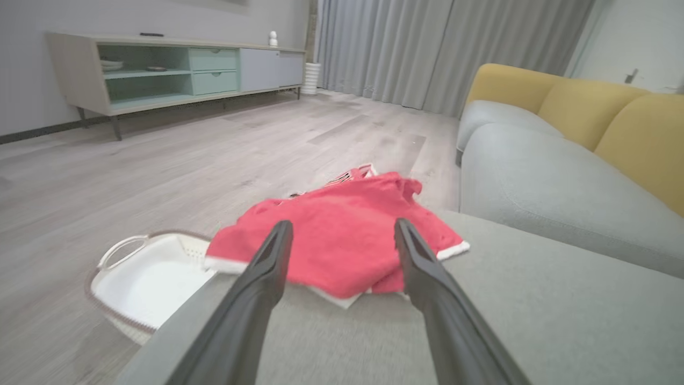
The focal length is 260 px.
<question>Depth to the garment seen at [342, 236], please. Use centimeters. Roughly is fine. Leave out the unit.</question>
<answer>28</answer>
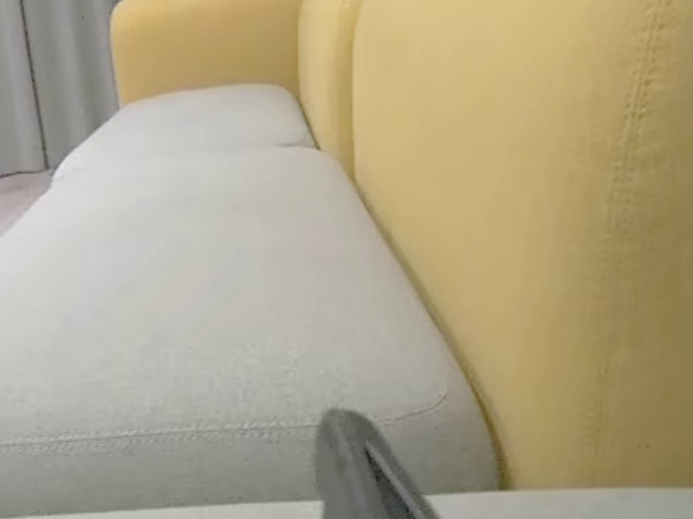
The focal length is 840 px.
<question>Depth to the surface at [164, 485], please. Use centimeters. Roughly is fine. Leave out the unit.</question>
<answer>61</answer>
